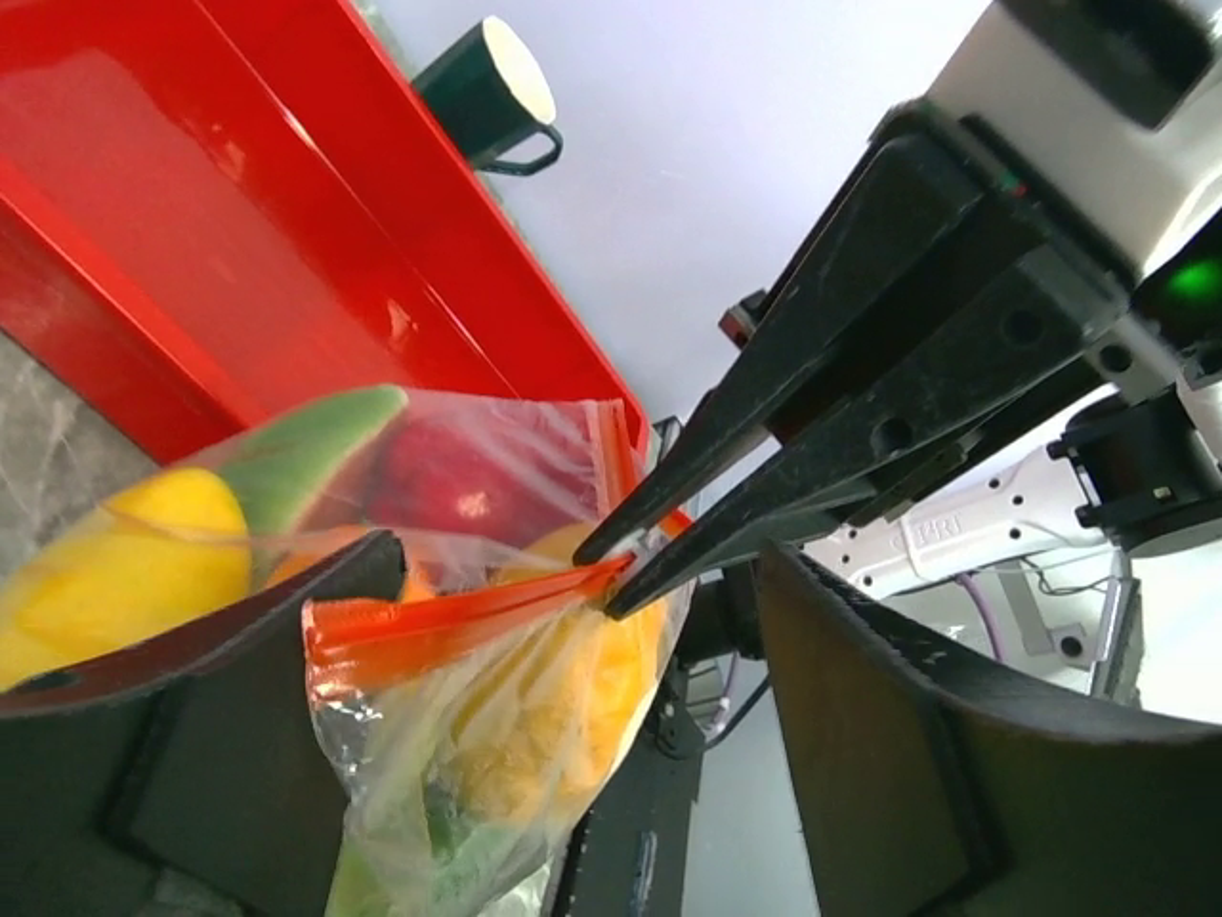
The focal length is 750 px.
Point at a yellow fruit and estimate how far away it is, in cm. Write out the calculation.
Position in the image: (545, 725)
Edge pixels: (494, 816), (605, 615)
Span in pixels = √((605 − 494)² + (816 − 615)²) = 230 px
True span ≈ 5.2 cm
Distance from the camera = focal length × true span / span in pixels = 750 × 5.2 / 230 = 17.0 cm
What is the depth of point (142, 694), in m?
0.07
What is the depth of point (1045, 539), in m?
0.48
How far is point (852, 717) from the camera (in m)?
0.09
